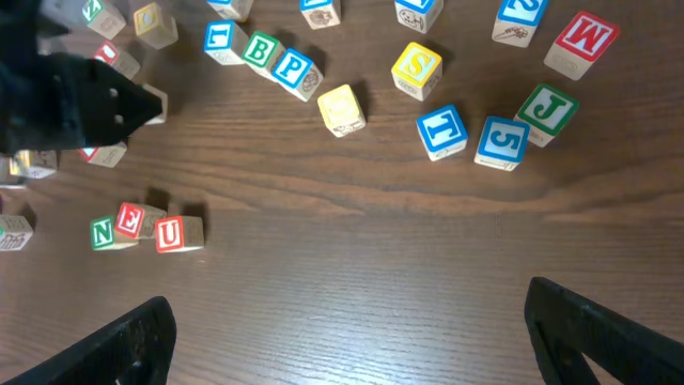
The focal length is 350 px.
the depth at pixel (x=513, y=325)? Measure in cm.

About 25.7 centimetres.

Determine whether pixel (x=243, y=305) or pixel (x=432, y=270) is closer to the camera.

Pixel (x=432, y=270).

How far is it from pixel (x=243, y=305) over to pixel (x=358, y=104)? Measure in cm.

About 21.1 centimetres.

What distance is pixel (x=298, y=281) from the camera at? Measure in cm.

About 30.9 centimetres.

